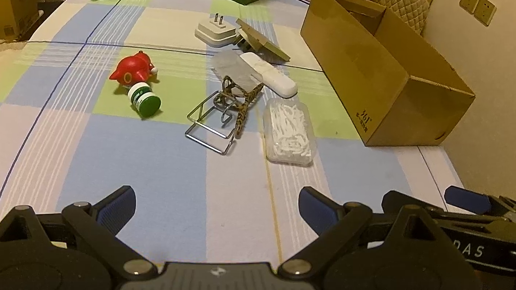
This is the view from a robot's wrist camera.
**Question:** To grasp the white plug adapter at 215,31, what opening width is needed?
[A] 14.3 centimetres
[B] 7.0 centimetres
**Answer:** B

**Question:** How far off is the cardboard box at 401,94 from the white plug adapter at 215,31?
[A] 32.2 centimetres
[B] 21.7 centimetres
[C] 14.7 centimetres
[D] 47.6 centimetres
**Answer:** A

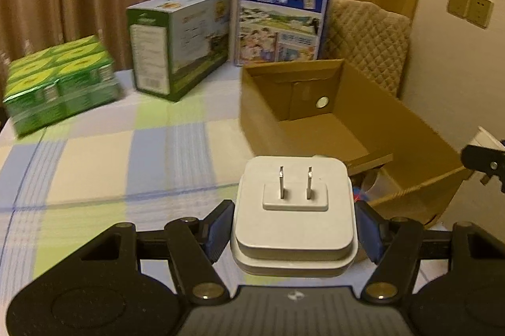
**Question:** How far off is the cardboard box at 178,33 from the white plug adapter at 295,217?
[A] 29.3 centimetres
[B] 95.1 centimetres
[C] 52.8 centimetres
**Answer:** C

